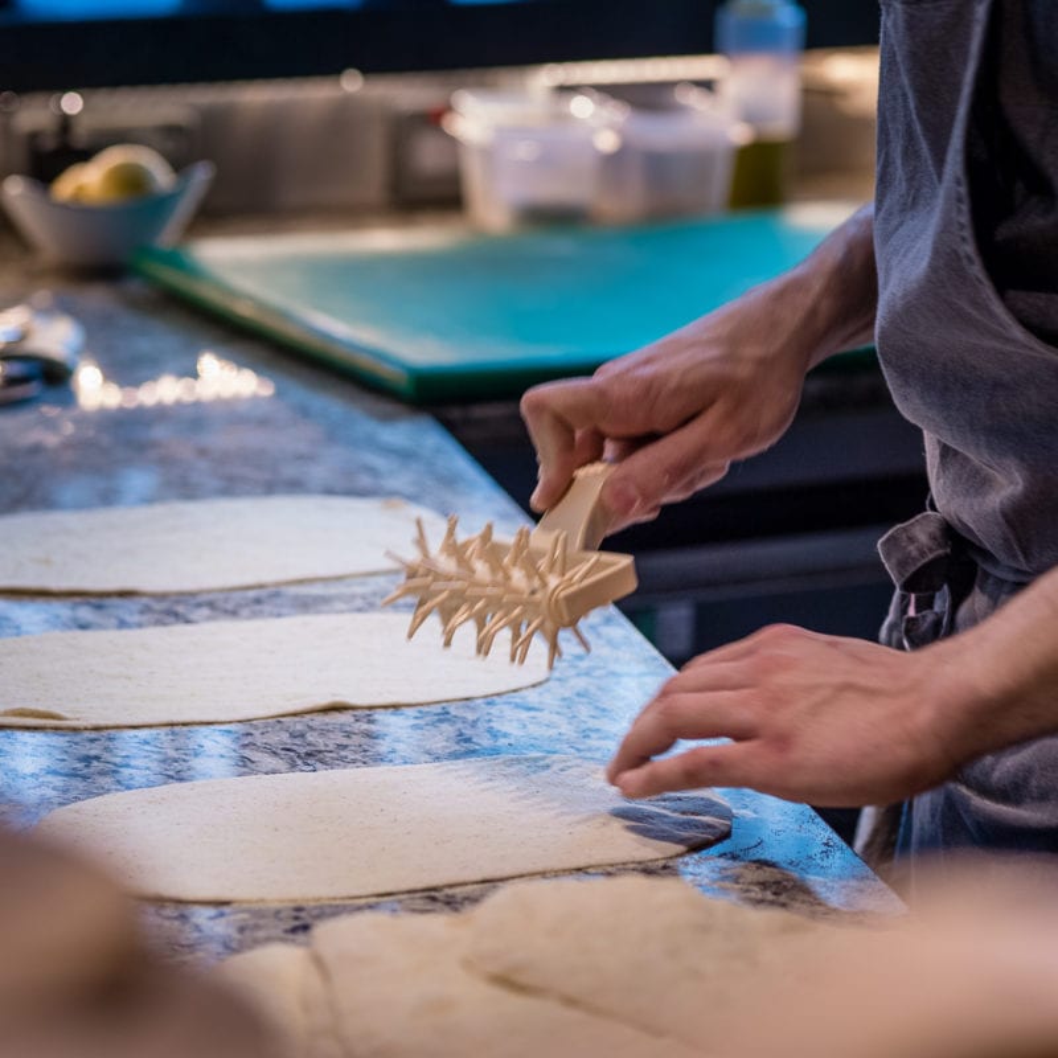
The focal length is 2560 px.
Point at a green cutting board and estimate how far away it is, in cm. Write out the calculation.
Position in the image: (484, 295)
Endpoints: (146, 274), (849, 210)
Apparent size = √((849 - 146)² + (274 - 210)²) = 706 px
Actual size ≈ 58.7 cm
Distance from the camera = focal length × actual size / apparent size = 2560 × 58.7 / 706 = 212.8 cm
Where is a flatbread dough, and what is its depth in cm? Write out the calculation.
Position in the image: (378, 829)
Endpoints: (45, 835), (728, 813)
Apparent size = √((728 - 45)² + (835 - 813)²) = 683 px
Actual size ≈ 32.1 cm
Distance from the camera = focal length × actual size / apparent size = 2560 × 32.1 / 683 = 120.3 cm
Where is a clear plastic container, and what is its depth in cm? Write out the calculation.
Position in the image: (529, 155)
Endpoints: (460, 155), (611, 148)
Apparent size = √((611 - 460)² + (155 - 148)²) = 151 px
Actual size ≈ 14.3 cm
Distance from the camera = focal length × actual size / apparent size = 2560 × 14.3 / 151 = 242.4 cm
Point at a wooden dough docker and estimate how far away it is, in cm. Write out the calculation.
Position in the image: (520, 574)
Endpoints: (382, 603), (631, 556)
Apparent size = √((631 - 382)² + (603 - 556)²) = 253 px
Actual size ≈ 12.8 cm
Distance from the camera = focal length × actual size / apparent size = 2560 × 12.8 / 253 = 129.5 cm
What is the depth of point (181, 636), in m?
1.431
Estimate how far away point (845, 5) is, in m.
2.546
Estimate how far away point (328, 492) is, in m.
1.695
